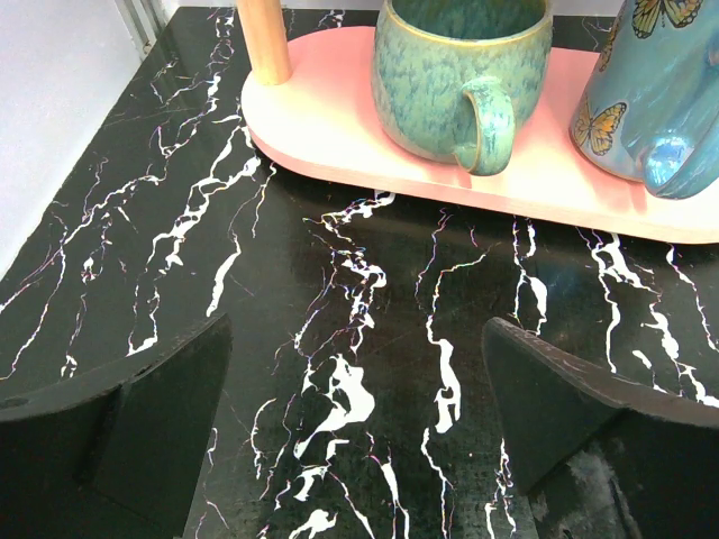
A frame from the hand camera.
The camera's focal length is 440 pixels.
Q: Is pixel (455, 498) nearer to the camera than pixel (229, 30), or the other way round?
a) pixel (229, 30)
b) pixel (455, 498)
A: b
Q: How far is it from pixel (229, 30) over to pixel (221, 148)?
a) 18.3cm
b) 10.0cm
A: a
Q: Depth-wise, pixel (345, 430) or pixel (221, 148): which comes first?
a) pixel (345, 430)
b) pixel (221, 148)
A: a
